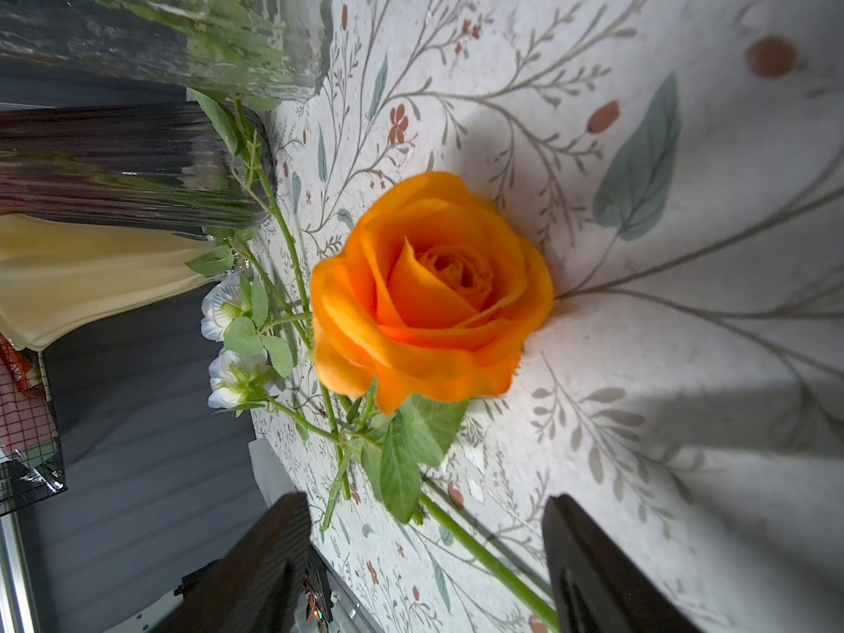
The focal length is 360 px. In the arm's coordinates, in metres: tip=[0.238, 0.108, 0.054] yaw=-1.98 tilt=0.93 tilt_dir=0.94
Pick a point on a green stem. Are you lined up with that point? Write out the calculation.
Green stem: at (537, 605)
Going straight down, the gripper lands at: (545, 438)
Error right in the picture ≈ 0.005 m (as if seen from straight overhead; perspective puts the point's pixel left of the landing spot)
Error up in the picture ≈ -0.069 m
Picture right, in the arm's axes = (cos(yaw), sin(yaw)) = (cos(-1.98), sin(-1.98)) = (-0.398, -0.917)
Picture up, in the arm's axes = (-sin(yaw), cos(yaw)) = (0.917, -0.398)
Move = error right × picture right + error up × picture up = 0.005 × (-0.398, -0.917) + (-0.069) × (0.917, -0.398) = (-0.065, 0.023) m
New position = tip + move = (0.238, 0.108) + (-0.065, 0.023) = (0.173, 0.131) m
Length of the move = √((-0.065)² + 0.023²) = 0.069 m
Lined up (within 0.02 m)? 0.069 ≥ 0.02, so no
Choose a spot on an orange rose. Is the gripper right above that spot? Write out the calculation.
Orange rose: at (431, 299)
Going straight down, the gripper lands at: (545, 438)
Error right in the picture ≈ -0.012 m
Error up in the picture ≈ 0.050 m
Picture right, in the arm's axes = (cos(yaw), sin(yaw)) = (cos(-1.98), sin(-1.98)) = (-0.398, -0.917)
Picture up, in the arm's axes = (-sin(yaw), cos(yaw)) = (0.917, -0.398)
Move = error right × picture right + error up × picture up = -0.012 × (-0.398, -0.917) + 0.050 × (0.917, -0.398) = (0.051, -0.009) m
New position = tip + move = (0.238, 0.108) + (0.051, -0.009) = (0.289, 0.099) m
Length of the move = √(0.051² + (-0.009)²) = 0.052 m
Lined up (within 0.02 m)? 0.052 ≥ 0.02, so no
